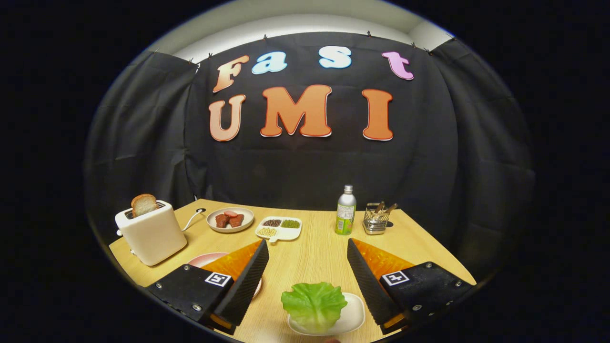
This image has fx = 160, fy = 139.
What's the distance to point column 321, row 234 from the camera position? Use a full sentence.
Along the camera's viewing axis, point column 321, row 234 is 50.6 centimetres out.
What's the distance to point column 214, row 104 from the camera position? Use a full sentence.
Along the camera's viewing axis, point column 214, row 104 is 81.8 centimetres out.
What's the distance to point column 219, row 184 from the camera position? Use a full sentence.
Along the camera's viewing axis, point column 219, row 184 is 95.0 centimetres out.
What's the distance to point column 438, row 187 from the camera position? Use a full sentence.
Along the camera's viewing axis, point column 438, row 187 is 68.9 centimetres out.
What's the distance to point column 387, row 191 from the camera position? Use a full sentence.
Along the camera's viewing axis, point column 387, row 191 is 74.6 centimetres out.
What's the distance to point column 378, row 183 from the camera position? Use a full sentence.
Along the camera's viewing axis, point column 378, row 183 is 74.5 centimetres out.
